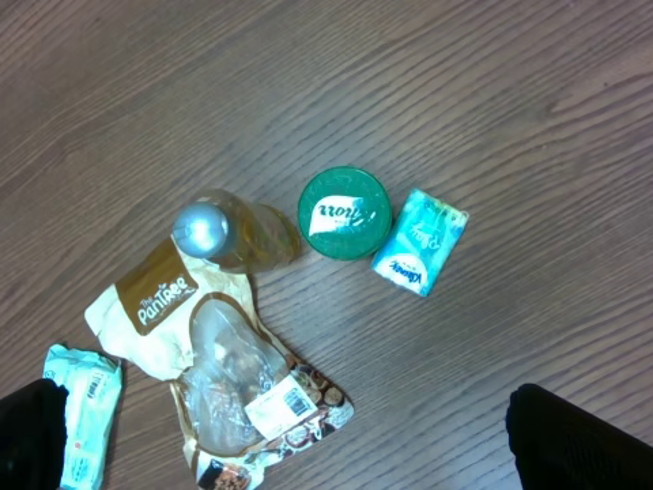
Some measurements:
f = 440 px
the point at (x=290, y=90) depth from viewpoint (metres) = 0.40
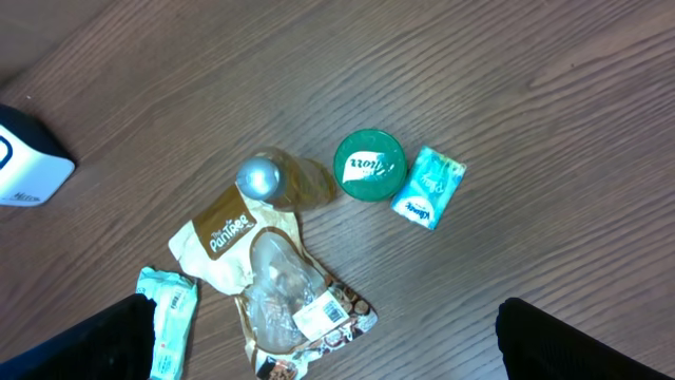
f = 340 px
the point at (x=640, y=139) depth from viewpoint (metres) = 0.34
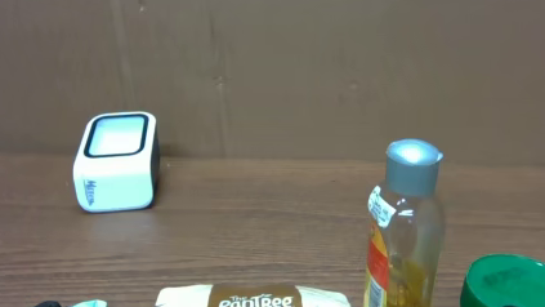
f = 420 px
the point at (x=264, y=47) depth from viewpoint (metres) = 0.58
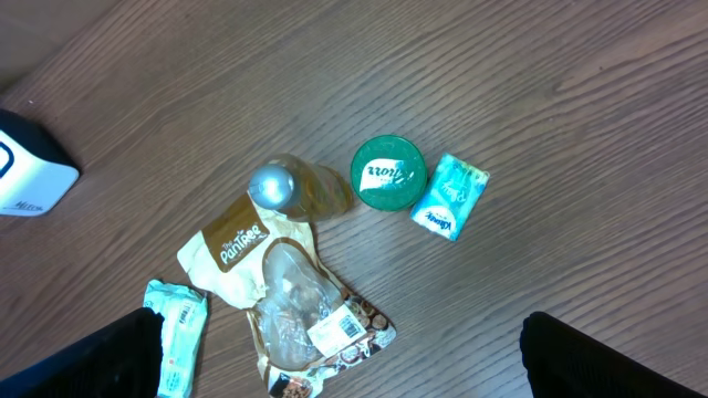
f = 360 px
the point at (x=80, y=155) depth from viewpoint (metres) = 0.46
